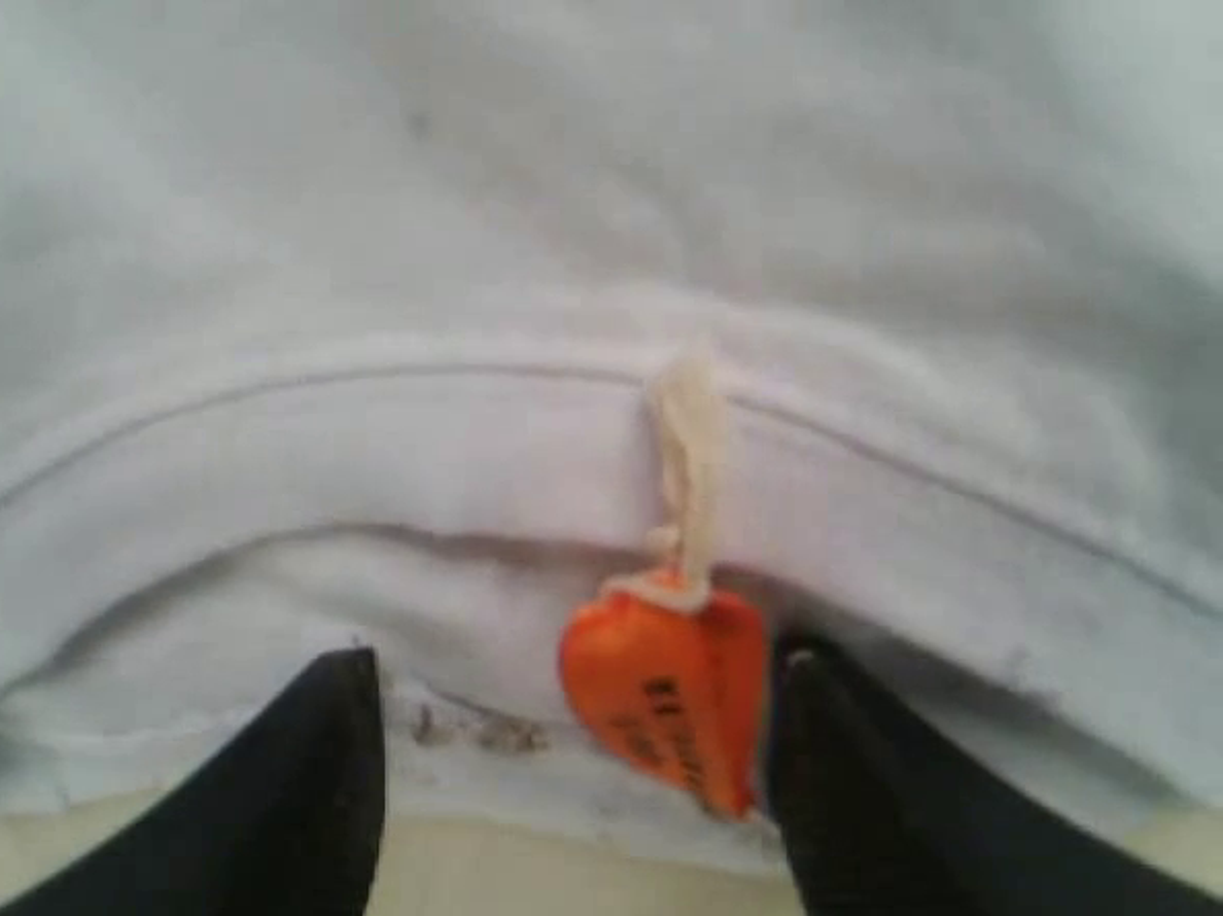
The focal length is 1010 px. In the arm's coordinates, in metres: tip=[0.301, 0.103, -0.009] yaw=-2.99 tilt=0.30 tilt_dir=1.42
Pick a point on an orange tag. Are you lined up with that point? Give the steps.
Orange tag: pixel (668, 690)
Where the gripper would land: (580, 666)
Offset right in the picture: about 0.010 m
Offset up in the picture: about 0.008 m (as if seen from straight overhead; perspective puts the point's pixel below the landing spot)
Picture right, in the arm's axes = (cos(yaw), sin(yaw)) = (cos(-2.99), sin(-2.99)) = (-0.989, -0.151)
Picture up, in the arm's axes = (-sin(yaw), cos(yaw)) = (0.151, -0.989)
Move = offset right * picture right + offset up * picture up = 0.010 * (-0.989, -0.151) + 0.008 * (0.151, -0.989) = (-0.009, -0.009) m
Goal = tip + move = (0.301, 0.103) + (-0.009, -0.009) = (0.292, 0.094) m
Distance to move = sqrt((-0.009)^2 + (-0.009)^2) = 0.013 m
Lined up (within 0.02 m)? 0.013 < 0.02, so yes
